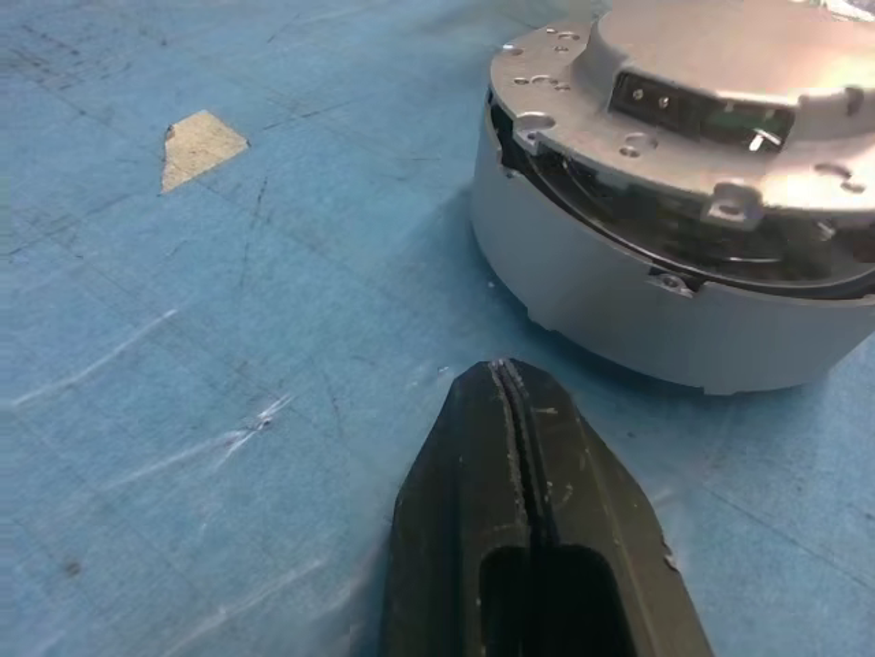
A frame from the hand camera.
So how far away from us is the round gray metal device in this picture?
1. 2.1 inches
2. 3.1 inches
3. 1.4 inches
2. 3.1 inches
